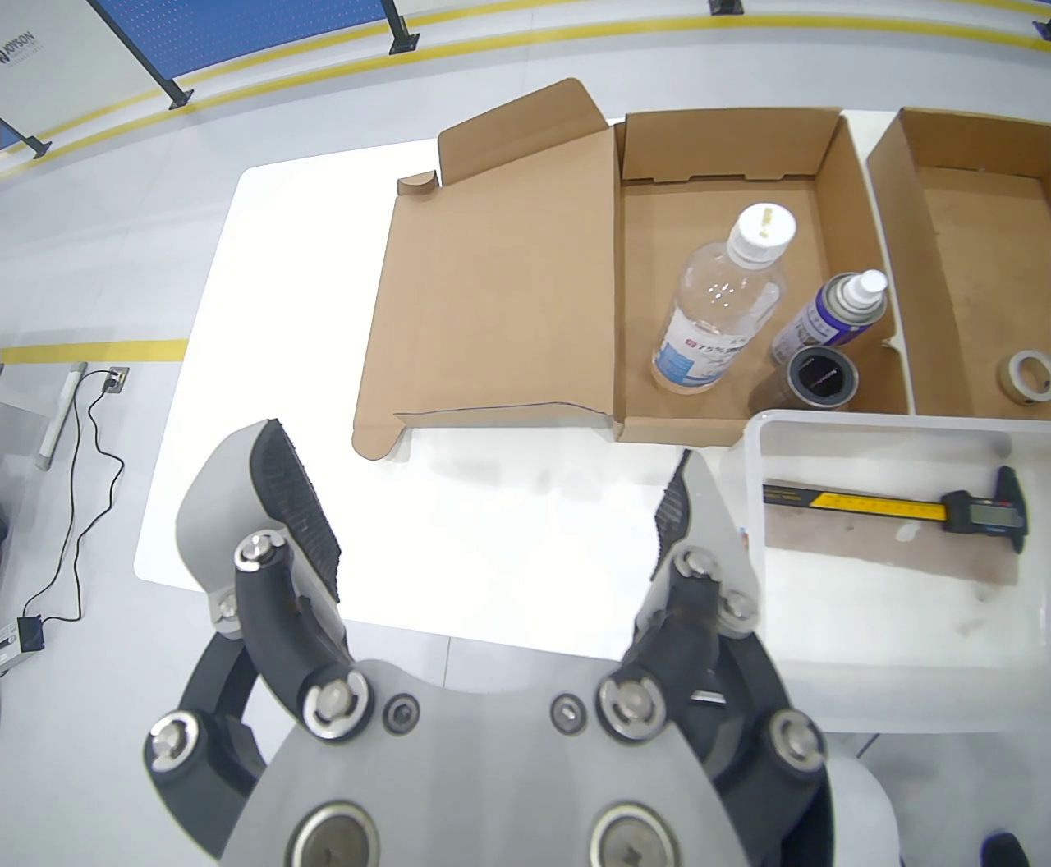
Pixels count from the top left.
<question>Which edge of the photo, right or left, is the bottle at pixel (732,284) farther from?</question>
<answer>Left</answer>
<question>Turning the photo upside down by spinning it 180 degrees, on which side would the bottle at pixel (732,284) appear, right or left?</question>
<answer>Left</answer>
